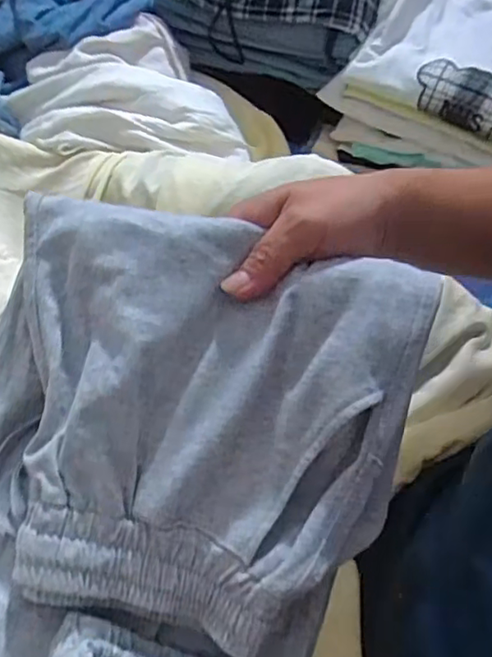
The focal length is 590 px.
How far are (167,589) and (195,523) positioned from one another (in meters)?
0.036

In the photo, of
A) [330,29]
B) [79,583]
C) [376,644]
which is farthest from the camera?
[330,29]

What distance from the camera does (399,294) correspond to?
1.016ft

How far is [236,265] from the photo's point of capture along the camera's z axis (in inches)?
12.87

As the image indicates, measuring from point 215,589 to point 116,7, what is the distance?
64.4 cm

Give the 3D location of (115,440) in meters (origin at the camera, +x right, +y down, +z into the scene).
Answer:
(-0.068, 0.058, 0.308)

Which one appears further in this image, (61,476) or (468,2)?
(468,2)

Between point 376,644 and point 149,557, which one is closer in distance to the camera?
point 149,557

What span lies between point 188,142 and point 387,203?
1.088ft

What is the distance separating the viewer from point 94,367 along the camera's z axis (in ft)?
1.025

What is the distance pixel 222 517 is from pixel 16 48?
1.959ft

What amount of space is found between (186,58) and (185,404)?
518 mm

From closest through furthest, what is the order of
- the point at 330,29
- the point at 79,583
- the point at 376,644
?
1. the point at 79,583
2. the point at 376,644
3. the point at 330,29

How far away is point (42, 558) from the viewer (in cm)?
30.1

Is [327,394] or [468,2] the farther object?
[468,2]

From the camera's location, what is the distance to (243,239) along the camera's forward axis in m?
0.327

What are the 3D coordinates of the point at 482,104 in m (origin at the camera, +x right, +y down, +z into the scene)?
(0.239, -0.226, 0.603)

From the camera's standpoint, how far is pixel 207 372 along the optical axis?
0.320 metres

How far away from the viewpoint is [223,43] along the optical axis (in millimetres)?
687

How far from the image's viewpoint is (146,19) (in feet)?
2.208

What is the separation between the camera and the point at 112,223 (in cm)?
32.4

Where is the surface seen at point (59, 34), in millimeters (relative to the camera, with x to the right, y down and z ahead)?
(-207, -325, 642)

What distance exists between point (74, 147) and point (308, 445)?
17.02 inches
